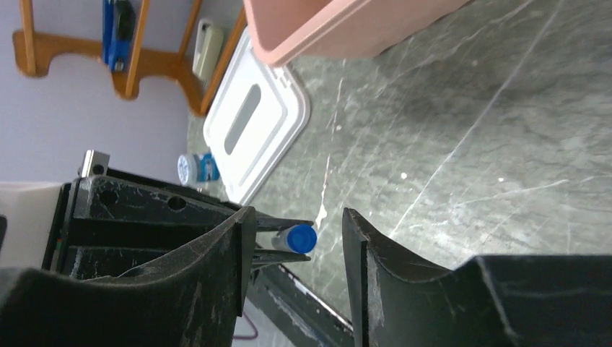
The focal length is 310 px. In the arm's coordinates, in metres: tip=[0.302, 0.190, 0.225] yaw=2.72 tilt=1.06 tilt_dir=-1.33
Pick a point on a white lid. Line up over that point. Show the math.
White lid: pixel (260, 92)
Where the gripper would land: (476, 175)
Gap right in the picture: about -0.334 m
Gap up in the picture: about 0.110 m
Picture right, in the arm's axes = (cos(yaw), sin(yaw)) = (cos(2.72), sin(2.72)) = (-0.912, 0.409)
Picture up, in the arm's axes = (-sin(yaw), cos(yaw)) = (-0.409, -0.912)
Move = gap right * picture right + gap up * picture up = -0.334 * (-0.912, 0.409) + 0.110 * (-0.409, -0.912) = (0.260, -0.237) m
Target = tip + move = (0.302, 0.190) + (0.260, -0.237) = (0.562, -0.047) m
Length of the move = sqrt(0.260^2 + (-0.237)^2) = 0.352 m
Lined up to begin with (within 0.02 m)? 0.352 >= 0.02, so no
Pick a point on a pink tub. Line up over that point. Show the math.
Pink tub: pixel (328, 28)
Where the gripper would land: (476, 175)
Gap right in the picture: about -0.057 m
Gap up in the picture: about 0.114 m
Picture right, in the arm's axes = (cos(yaw), sin(yaw)) = (cos(2.72), sin(2.72)) = (-0.912, 0.409)
Picture up, in the arm's axes = (-sin(yaw), cos(yaw)) = (-0.409, -0.912)
Move = gap right * picture right + gap up * picture up = -0.057 * (-0.912, 0.409) + 0.114 * (-0.409, -0.912) = (0.005, -0.127) m
Target = tip + move = (0.302, 0.190) + (0.005, -0.127) = (0.307, 0.063) m
Length of the move = sqrt(0.005^2 + (-0.127)^2) = 0.127 m
Lined up to begin with (within 0.02 m)? 0.127 >= 0.02, so no
